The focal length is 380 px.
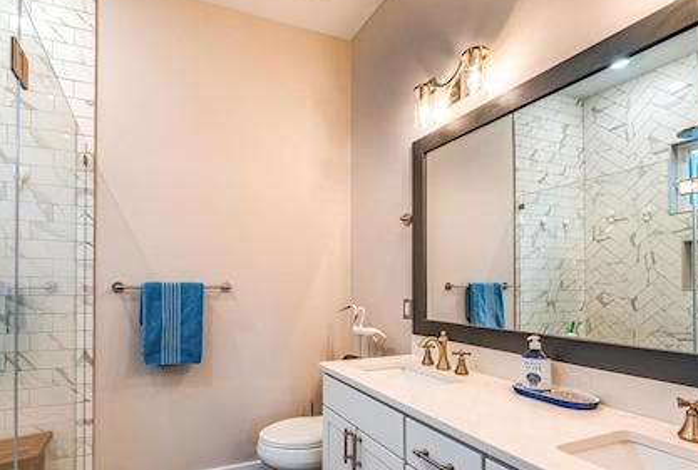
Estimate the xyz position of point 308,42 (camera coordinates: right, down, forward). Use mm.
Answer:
(-298, -1199, 2596)

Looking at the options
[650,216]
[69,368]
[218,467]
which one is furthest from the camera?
[218,467]

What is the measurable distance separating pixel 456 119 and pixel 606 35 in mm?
601

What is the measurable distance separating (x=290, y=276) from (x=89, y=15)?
174 cm

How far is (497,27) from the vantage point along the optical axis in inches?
67.0

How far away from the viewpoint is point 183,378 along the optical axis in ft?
6.43

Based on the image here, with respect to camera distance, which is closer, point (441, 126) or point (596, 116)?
point (596, 116)

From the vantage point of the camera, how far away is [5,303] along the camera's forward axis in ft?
4.49

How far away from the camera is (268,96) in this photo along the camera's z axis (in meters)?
2.41

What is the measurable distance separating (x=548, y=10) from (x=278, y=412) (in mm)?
2265

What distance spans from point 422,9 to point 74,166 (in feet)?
6.26

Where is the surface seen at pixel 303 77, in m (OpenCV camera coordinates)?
(-0.33, -0.97, 2.54)

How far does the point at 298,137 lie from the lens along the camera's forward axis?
2.47m

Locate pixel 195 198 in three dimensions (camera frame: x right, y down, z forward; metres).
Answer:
(-0.90, -0.19, 2.12)

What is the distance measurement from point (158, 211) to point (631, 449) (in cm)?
214

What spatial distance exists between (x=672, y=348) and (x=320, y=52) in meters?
2.38

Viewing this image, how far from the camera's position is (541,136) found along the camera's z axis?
4.94 feet

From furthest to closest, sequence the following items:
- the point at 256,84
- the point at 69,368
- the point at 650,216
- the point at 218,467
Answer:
the point at 256,84, the point at 218,467, the point at 69,368, the point at 650,216

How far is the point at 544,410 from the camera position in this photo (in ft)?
3.66

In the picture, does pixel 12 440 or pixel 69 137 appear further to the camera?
pixel 69 137

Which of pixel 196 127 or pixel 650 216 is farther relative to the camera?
pixel 196 127

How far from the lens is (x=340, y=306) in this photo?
2.48 meters

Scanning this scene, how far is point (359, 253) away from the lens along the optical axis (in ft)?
8.08
